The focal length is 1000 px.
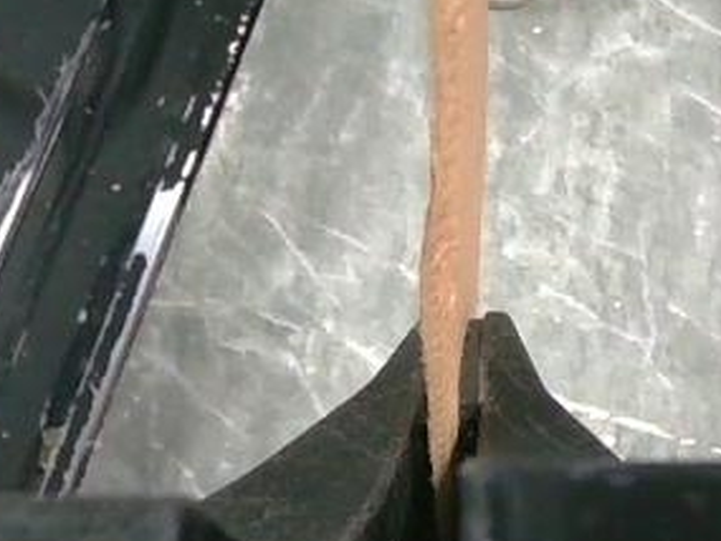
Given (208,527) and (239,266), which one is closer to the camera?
(208,527)

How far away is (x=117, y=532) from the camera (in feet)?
0.115

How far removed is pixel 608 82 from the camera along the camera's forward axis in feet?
1.350

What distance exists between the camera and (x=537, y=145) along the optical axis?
411mm

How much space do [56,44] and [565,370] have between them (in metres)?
0.255

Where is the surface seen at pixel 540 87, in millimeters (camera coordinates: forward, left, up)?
(415, -77, 78)

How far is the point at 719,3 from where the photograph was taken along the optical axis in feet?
1.348

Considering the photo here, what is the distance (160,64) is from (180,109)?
0.074 feet

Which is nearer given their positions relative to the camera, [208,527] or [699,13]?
[208,527]

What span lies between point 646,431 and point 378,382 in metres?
0.301

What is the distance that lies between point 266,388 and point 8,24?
0.632 feet

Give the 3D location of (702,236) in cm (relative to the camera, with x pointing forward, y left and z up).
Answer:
(39.7, -14.1, 1.4)

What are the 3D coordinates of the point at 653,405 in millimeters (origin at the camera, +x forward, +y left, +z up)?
(389, -117, -54)

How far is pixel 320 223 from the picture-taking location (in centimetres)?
41.8

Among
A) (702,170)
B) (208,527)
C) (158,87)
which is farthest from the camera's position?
(158,87)

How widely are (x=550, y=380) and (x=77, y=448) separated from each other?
0.189m

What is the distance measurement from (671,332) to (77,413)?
240 mm

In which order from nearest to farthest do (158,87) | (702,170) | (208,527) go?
(208,527), (702,170), (158,87)

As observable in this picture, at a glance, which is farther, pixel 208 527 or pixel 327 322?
pixel 327 322

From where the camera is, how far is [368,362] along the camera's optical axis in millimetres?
407

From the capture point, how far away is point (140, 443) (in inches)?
16.26

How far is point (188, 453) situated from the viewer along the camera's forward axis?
41.0 centimetres

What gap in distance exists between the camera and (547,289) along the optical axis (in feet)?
1.317
